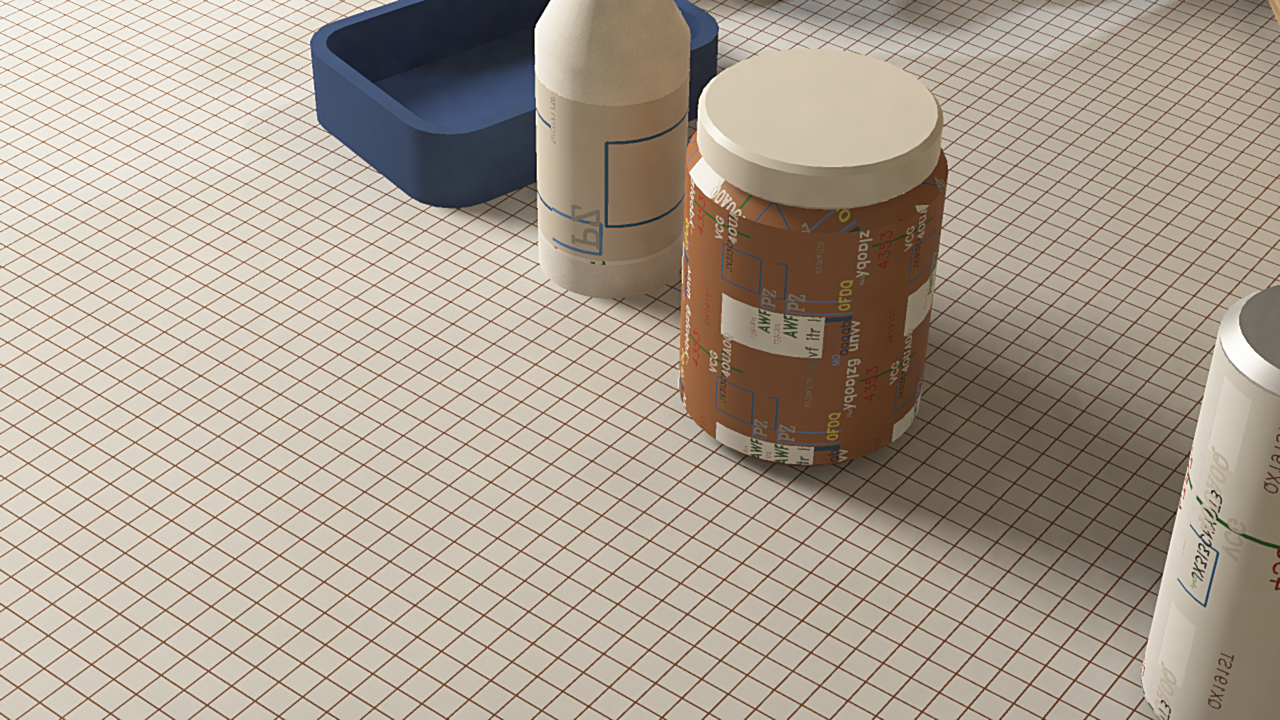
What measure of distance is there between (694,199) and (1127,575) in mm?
179

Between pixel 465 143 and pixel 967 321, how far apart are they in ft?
0.660

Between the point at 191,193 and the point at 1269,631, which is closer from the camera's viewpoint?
the point at 1269,631

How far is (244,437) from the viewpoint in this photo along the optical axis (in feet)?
2.286

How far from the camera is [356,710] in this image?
23.61 inches

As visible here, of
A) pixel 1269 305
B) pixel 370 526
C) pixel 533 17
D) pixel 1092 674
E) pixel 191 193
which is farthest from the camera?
pixel 533 17

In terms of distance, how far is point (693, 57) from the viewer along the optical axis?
33.34 inches

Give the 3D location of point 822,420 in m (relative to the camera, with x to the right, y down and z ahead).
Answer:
(0.059, 0.019, 0.670)

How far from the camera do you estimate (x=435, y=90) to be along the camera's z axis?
0.876 metres

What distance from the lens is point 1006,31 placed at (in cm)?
93.1

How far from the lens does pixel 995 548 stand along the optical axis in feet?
2.161

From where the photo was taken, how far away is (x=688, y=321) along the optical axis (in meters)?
0.681

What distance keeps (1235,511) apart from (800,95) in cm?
19.6

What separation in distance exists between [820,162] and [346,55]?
1.011ft

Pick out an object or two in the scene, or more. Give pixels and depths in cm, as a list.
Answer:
- jar (810, 255): 63.1 cm

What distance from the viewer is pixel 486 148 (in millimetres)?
799

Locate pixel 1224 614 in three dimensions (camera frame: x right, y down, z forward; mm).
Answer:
(156, 68, 557)

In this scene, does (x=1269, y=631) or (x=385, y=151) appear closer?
(x=1269, y=631)
